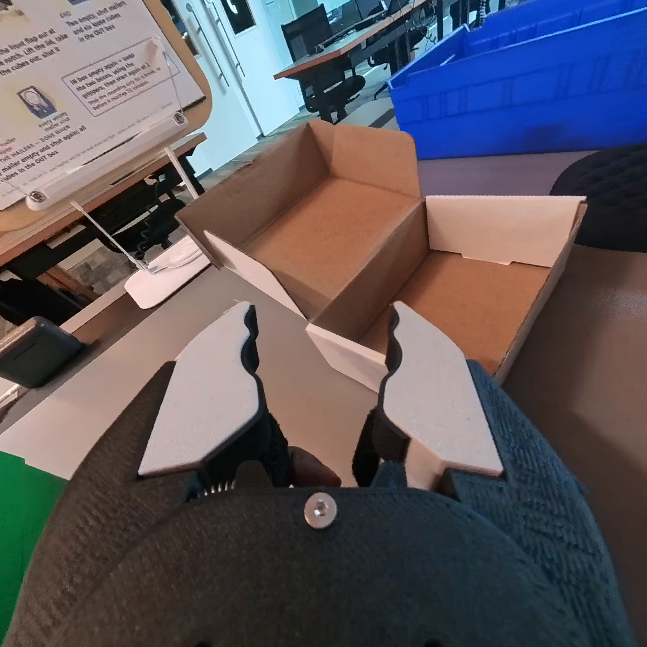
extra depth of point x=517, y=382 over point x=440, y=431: 3.7 inches
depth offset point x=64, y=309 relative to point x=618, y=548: 56.7 inches
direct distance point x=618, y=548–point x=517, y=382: 3.0 inches
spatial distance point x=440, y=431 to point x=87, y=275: 159.4 inches
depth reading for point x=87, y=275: 120.1 inches
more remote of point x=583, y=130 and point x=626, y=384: Point x=583, y=130
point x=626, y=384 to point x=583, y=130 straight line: 10.7 inches
